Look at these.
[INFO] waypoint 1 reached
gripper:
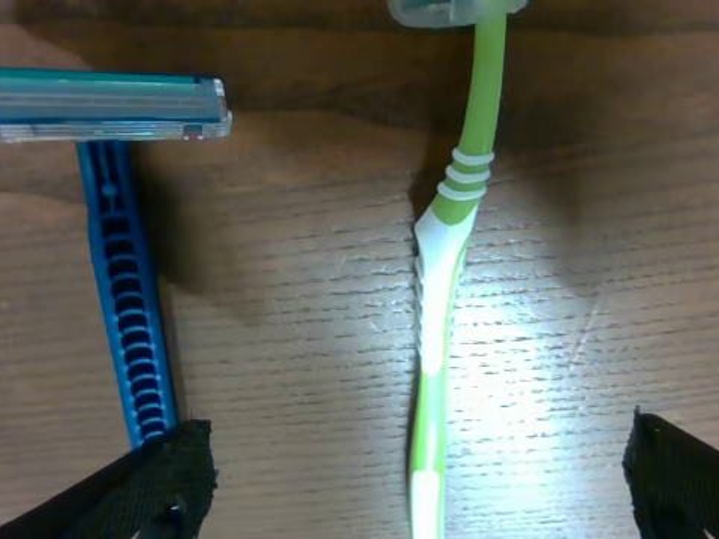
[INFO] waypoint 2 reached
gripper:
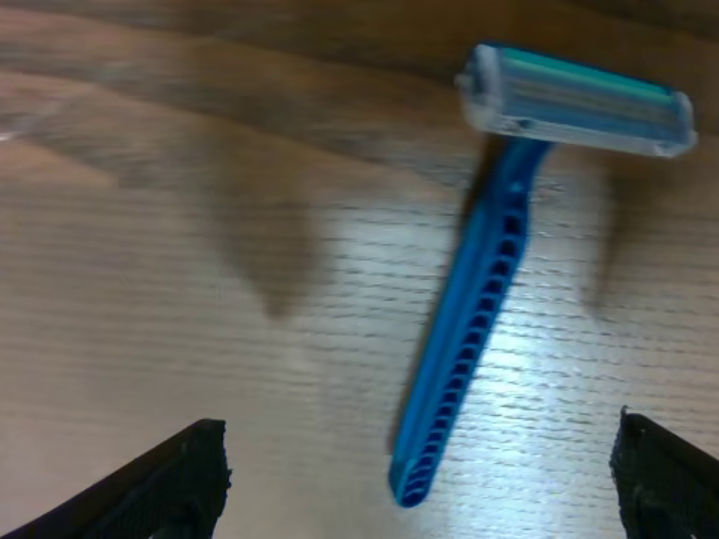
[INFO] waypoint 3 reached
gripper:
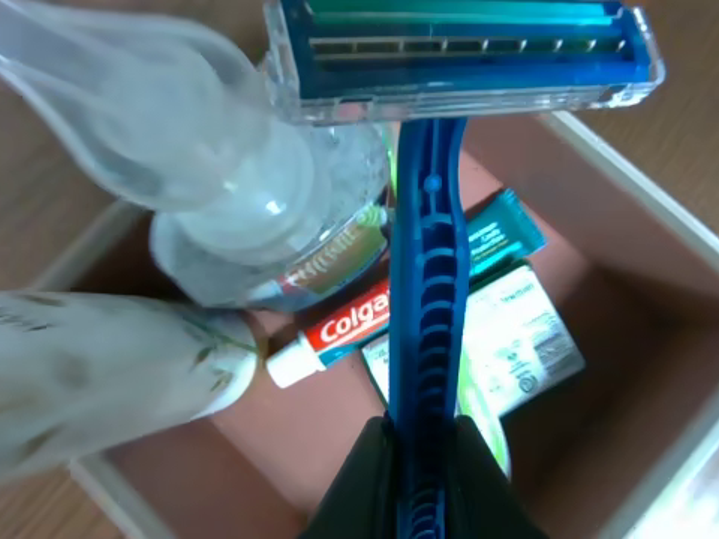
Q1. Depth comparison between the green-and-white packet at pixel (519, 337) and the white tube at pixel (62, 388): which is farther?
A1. The green-and-white packet

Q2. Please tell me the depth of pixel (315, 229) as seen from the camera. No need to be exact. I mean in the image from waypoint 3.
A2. 142 mm

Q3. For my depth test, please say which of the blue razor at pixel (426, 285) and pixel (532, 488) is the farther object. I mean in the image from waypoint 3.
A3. Pixel (532, 488)

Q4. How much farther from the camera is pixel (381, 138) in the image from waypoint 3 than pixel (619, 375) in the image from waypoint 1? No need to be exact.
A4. 35 mm

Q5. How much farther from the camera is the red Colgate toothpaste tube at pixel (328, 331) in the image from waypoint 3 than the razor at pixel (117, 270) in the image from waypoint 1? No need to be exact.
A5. 112 mm

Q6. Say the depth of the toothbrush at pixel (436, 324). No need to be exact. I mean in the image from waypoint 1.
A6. 110 mm

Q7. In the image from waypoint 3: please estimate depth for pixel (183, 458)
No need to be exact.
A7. 202 mm

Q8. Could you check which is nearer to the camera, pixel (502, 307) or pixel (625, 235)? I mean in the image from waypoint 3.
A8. Pixel (625, 235)

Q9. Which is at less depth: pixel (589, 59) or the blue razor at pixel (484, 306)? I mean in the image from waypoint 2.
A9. Pixel (589, 59)

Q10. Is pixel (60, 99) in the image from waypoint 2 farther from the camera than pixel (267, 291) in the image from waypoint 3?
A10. No

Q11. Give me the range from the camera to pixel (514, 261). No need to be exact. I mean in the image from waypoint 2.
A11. 97 mm

